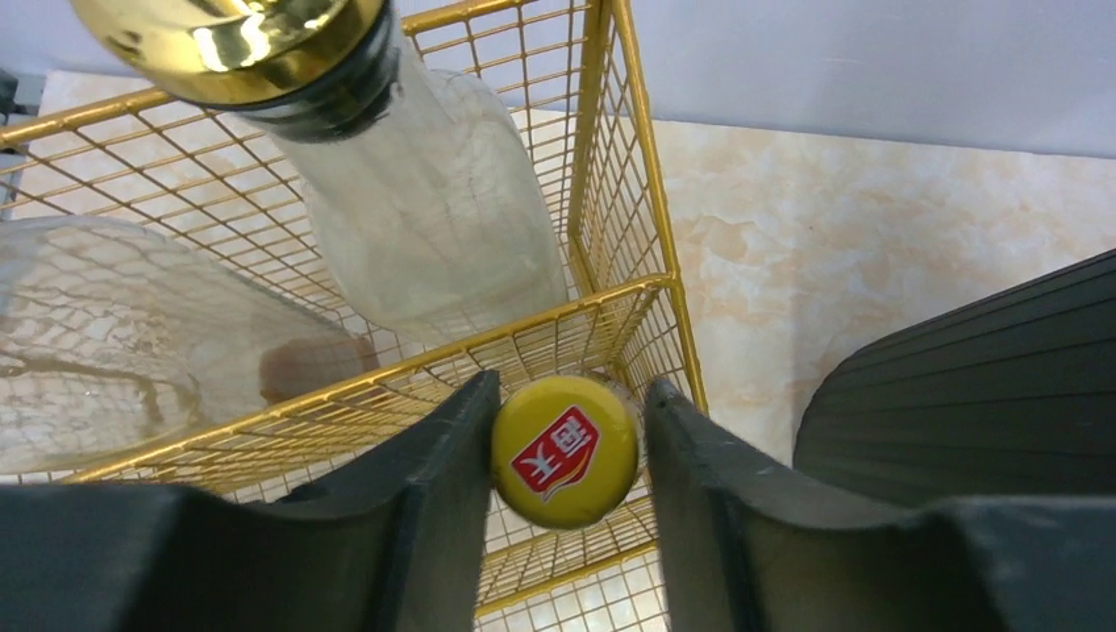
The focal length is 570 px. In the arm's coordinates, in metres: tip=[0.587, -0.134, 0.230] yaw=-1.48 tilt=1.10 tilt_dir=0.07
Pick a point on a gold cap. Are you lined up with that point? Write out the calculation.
Gold cap: pixel (263, 48)
Going straight down, the gripper lands at: (567, 389)
Gap right in the picture: about -0.037 m
Gap up in the picture: about 0.027 m
Picture right, in the arm's axes = (cos(yaw), sin(yaw)) = (cos(-1.48), sin(-1.48)) = (0.091, -0.996)
Picture up, in the arm's axes = (-sin(yaw), cos(yaw)) = (0.996, 0.091)
Move = gap right * picture right + gap up * picture up = -0.037 * (0.091, -0.996) + 0.027 * (0.996, 0.091) = (0.024, 0.039) m
New position = tip + move = (0.587, -0.134) + (0.024, 0.039) = (0.611, -0.095) m
Length of the move = sqrt(0.024^2 + 0.039^2) = 0.046 m
Lined up (within 0.02 m)? 0.046 >= 0.02, so no
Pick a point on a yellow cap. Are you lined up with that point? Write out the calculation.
Yellow cap: pixel (566, 450)
Going straight down, the gripper lands at: (567, 389)
Gap right in the picture: about -0.001 m
Gap up in the picture: about -0.016 m
Picture right, in the arm's axes = (cos(yaw), sin(yaw)) = (cos(-1.48), sin(-1.48)) = (0.091, -0.996)
Picture up, in the arm's axes = (-sin(yaw), cos(yaw)) = (0.996, 0.091)
Move = gap right * picture right + gap up * picture up = -0.001 * (0.091, -0.996) + (-0.016) * (0.996, 0.091) = (-0.016, 0.000) m
New position = tip + move = (0.587, -0.134) + (-0.016, 0.000) = (0.571, -0.134) m
Length of the move = sqrt((-0.016)^2 + 0.000^2) = 0.016 m
Lined up (within 0.02 m)? 0.016 < 0.02, so yes
